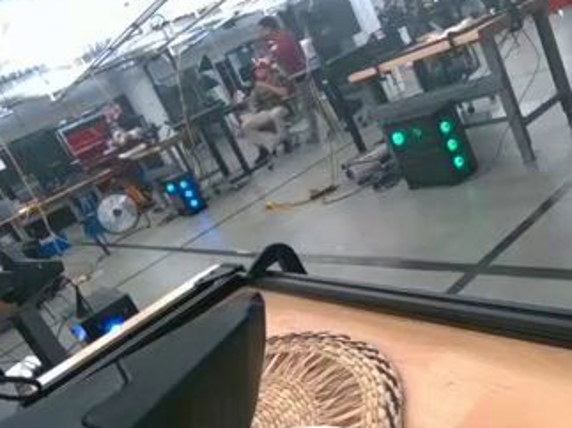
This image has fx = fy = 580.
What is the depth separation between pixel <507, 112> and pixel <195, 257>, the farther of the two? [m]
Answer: By about 1.2m.
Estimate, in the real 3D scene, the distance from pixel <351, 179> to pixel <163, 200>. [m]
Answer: It's about 1.9m.
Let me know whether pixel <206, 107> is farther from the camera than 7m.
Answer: No
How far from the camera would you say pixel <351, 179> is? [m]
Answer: 4.6m, roughly.
